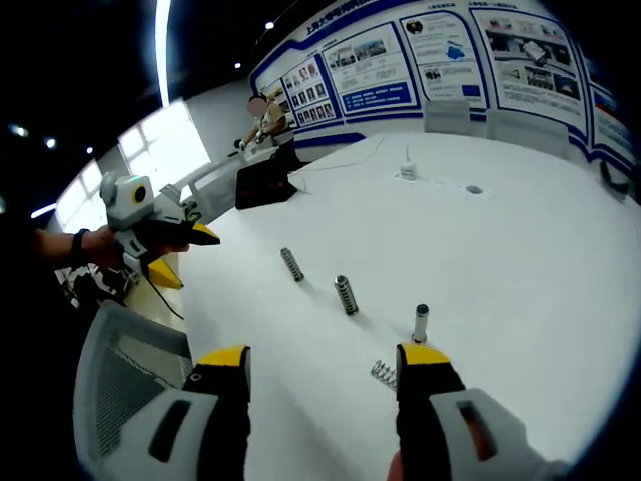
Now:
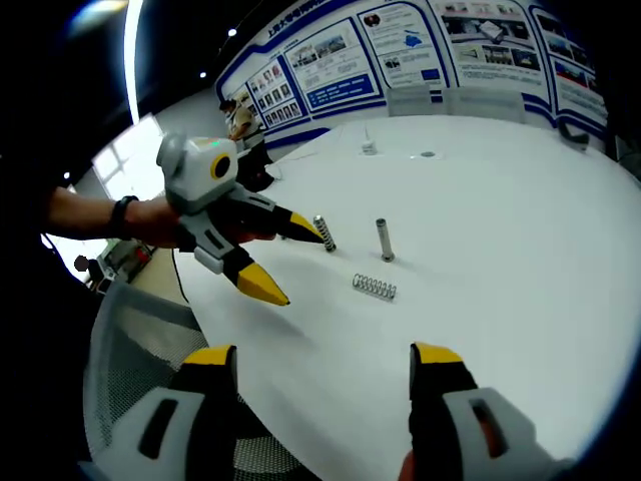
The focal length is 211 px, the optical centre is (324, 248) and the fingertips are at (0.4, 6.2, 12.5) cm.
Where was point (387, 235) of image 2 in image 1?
[424, 325]
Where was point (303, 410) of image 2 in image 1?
out of view
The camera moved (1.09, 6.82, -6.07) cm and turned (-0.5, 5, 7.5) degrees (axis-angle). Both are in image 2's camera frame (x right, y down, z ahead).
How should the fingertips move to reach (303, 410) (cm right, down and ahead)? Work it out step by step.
In image 1: out of view, so can't triangulate
Estimated depth ≈ 15.2 cm
Right of the camera ≈ -1.9 cm
Down from the camera ≈ 15.0 cm
Offset = (right, down, depth) - fingertips = (-1.9, 15.0, 15.2) - (0.4, 6.2, 12.5) = (-2.3, 8.8, 2.7) cm
Between the fingers? no
